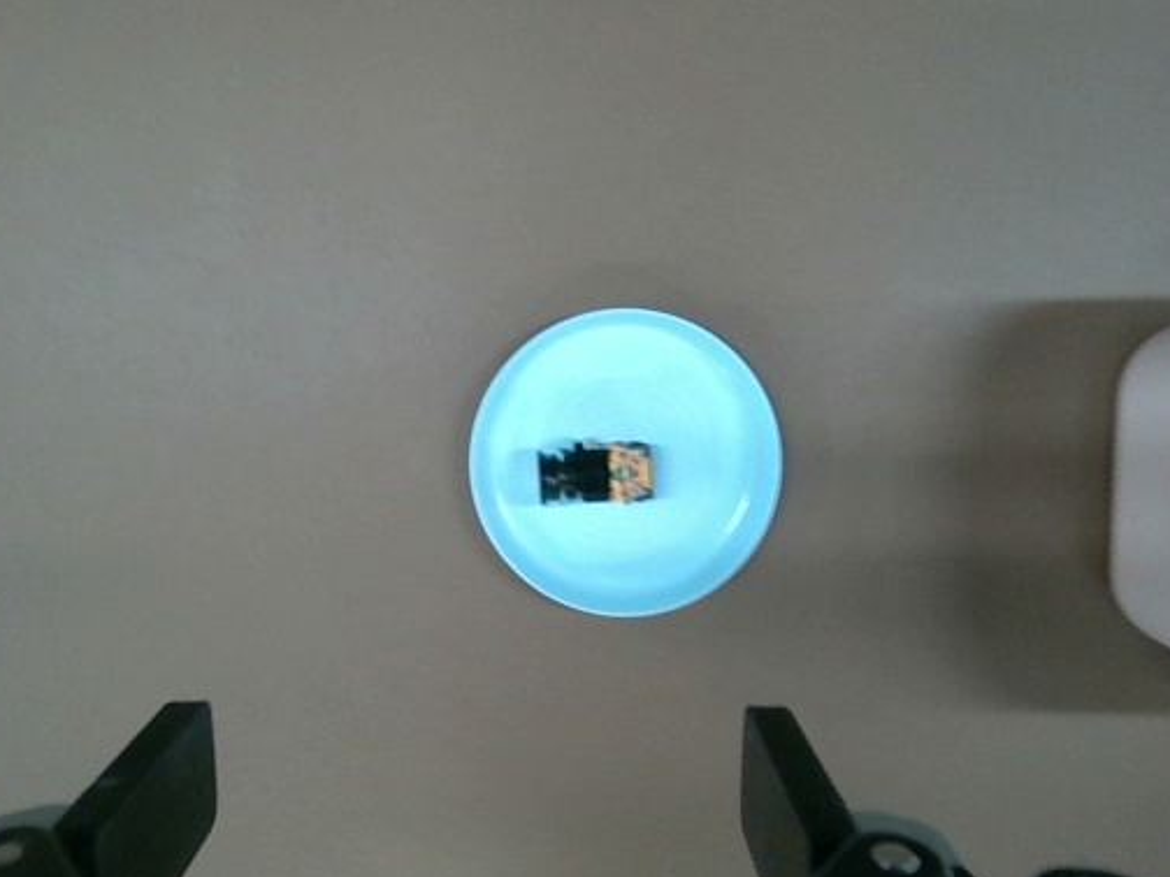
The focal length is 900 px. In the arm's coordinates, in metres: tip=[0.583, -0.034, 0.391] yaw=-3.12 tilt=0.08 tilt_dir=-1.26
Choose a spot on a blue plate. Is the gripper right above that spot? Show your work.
Blue plate: at (648, 377)
Where the gripper would land: (533, 506)
Gap right in the image ≈ 0.072 m
Gap up in the image ≈ 0.079 m
Image right, in the arm's axes = (cos(yaw), sin(yaw)) = (cos(-3.12), sin(-3.12)) = (-1.000, -0.022)
Image up, in the arm's axes = (-sin(yaw), cos(yaw)) = (0.022, -1.000)
Move = gap right · image right + gap up · image up = 0.072 · (-1.000, -0.022) + 0.079 · (0.022, -1.000) = (-0.070, -0.081) m
Target = tip + move = (0.583, -0.034) + (-0.070, -0.081) = (0.513, -0.115) m
Distance to move = √((-0.070)² + (-0.081)²) = 0.107 m
Lined up (within 0.02 m)? 0.107 ≥ 0.02, so no
